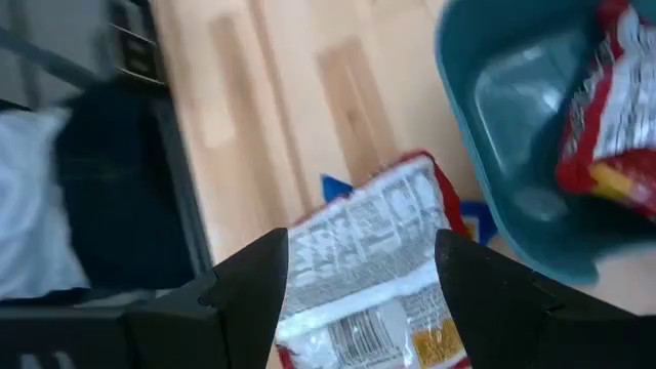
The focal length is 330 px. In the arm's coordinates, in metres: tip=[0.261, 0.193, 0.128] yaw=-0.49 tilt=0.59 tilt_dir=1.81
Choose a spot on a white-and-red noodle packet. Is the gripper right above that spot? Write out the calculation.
White-and-red noodle packet: at (365, 255)
Going straight down, the gripper lands at: (406, 229)
Gap right in the picture ~ -0.024 m
Gap up in the picture ~ -0.015 m
Picture right, in the arm's axes = (cos(yaw), sin(yaw)) = (cos(-0.49), sin(-0.49)) = (0.882, -0.471)
Picture up, in the arm's axes = (-sin(yaw), cos(yaw)) = (0.471, 0.882)
Move = gap right * picture right + gap up * picture up = -0.024 * (0.882, -0.471) + (-0.015) * (0.471, 0.882) = (-0.028, -0.002) m
Goal = tip + move = (0.261, 0.193) + (-0.028, -0.002) = (0.233, 0.191) m
Distance to move = sqrt((-0.028)**2 + (-0.002)**2) = 0.028 m
Lined up (within 0.02 m)? 0.028 >= 0.02, so no
